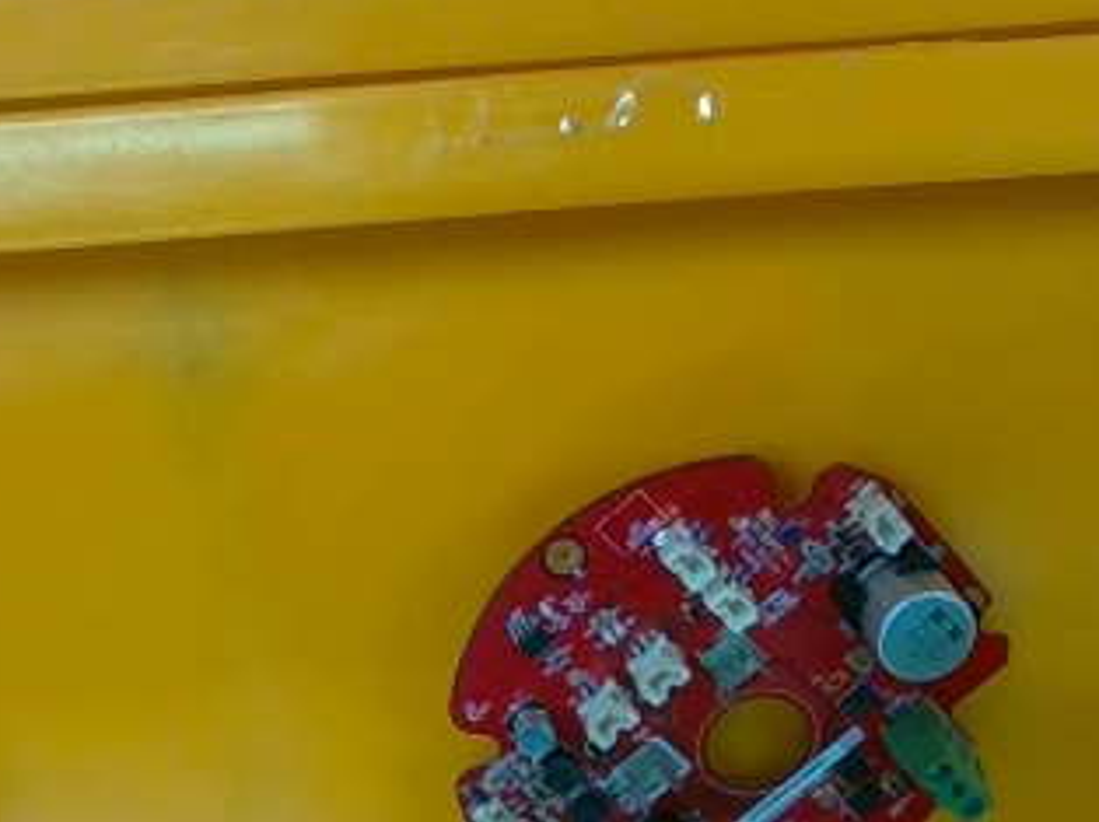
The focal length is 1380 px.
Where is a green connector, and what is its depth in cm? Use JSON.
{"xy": [932, 750], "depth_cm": 23.3}
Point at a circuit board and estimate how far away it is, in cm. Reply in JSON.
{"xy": [607, 680], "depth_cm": 22.5}
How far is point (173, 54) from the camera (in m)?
0.149
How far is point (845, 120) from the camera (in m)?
0.152
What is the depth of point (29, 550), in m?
0.228
